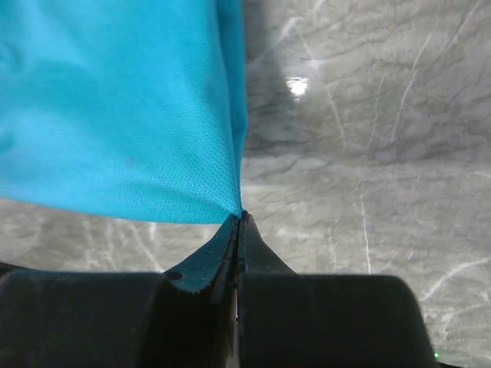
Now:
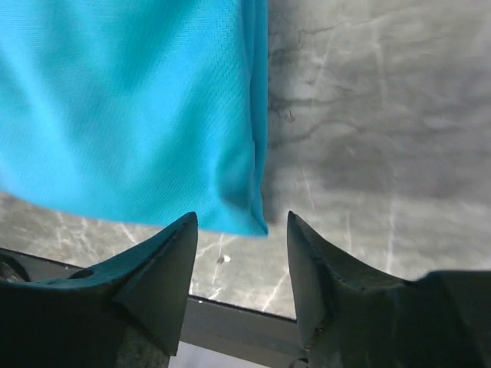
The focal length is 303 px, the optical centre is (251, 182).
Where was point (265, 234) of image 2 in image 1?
moved
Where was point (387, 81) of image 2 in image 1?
[343, 127]
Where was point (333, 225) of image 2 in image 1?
[318, 240]
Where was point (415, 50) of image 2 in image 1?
[359, 105]
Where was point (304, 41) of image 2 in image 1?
[280, 100]
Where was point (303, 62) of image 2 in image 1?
[280, 114]
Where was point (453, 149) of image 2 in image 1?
[401, 176]
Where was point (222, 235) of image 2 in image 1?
hidden
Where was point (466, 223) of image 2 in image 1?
[424, 235]
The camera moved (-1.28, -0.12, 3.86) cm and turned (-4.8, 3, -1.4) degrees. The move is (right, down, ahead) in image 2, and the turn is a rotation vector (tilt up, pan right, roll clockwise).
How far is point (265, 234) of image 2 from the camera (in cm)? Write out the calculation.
Same point in image 1: it moved, so can't triangulate
Depth ≈ 18.6 cm
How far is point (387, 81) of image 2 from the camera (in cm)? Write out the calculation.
Same point in image 1: (343, 127)
Lens distortion: small
Corrected for the turn = (343, 127) rotated by (4.8, -3, 1.4) degrees = (329, 103)
Parallax in x = 329 − 387 = -58 px
Pixels from centre = 329 − 251 = 78 px
Depth = (focal length × move right − pixels from centre × move ahead) ÷ parallax = (303 × (-1.28) − 78 × 3.86) ÷ (-58) = (-387.84 − 301.08) ÷ (-58) = -688.92 ÷ (-58) = 11.9 cm
